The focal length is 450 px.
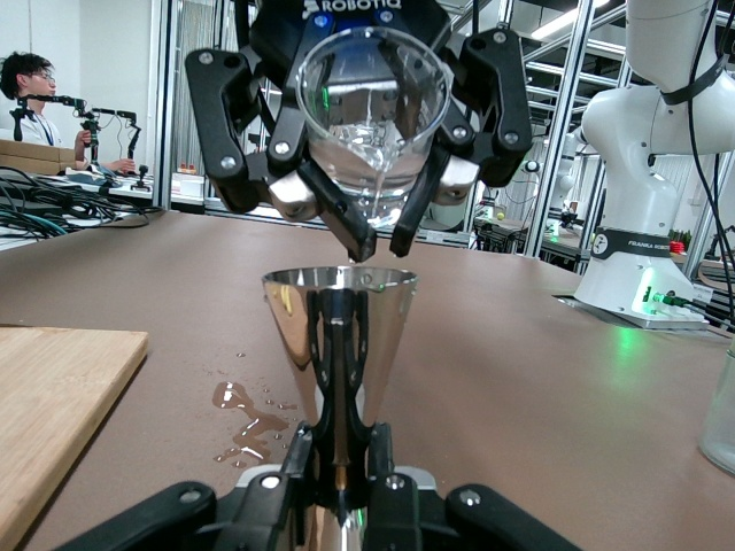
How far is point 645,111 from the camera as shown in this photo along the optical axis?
697mm

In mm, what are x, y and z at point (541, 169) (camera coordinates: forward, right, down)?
(1506, 578, -377)

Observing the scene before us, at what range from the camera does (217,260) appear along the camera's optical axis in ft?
2.557

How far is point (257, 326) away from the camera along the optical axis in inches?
19.06

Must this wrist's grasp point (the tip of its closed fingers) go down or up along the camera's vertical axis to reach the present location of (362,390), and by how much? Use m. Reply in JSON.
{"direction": "up", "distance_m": 0.032}

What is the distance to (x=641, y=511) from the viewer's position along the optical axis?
0.879ft

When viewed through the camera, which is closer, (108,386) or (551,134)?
(108,386)

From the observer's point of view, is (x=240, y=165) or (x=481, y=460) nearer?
(x=240, y=165)

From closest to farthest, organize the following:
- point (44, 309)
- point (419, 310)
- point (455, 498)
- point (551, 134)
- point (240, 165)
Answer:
point (455, 498)
point (240, 165)
point (44, 309)
point (419, 310)
point (551, 134)

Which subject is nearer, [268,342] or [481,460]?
[481,460]

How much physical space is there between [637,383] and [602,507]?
26.2cm

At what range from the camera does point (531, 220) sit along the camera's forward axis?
5.032ft

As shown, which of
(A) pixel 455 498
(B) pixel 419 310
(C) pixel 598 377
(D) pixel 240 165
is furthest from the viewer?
(B) pixel 419 310

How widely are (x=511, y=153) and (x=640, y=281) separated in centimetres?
67.1

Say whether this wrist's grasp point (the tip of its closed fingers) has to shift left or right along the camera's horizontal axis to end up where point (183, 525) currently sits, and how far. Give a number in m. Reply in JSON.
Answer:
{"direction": "left", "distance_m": 0.033}

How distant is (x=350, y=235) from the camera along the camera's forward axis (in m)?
0.193

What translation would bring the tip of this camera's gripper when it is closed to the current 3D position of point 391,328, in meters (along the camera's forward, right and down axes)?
(-0.043, 0.016, -0.049)

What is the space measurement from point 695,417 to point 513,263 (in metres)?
0.911

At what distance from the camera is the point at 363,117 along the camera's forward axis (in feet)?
0.656

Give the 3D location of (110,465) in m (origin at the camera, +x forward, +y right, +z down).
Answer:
(0.239, -0.141, 0.101)

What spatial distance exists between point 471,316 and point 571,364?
0.559ft

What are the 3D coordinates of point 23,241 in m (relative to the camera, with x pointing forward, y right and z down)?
(0.715, -0.564, -0.063)

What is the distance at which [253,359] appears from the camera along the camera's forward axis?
0.400 metres

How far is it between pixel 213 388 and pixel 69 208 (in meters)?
0.890

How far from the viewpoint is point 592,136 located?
2.635 ft

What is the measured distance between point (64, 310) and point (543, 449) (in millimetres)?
462

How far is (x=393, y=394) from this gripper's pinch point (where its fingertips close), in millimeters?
214
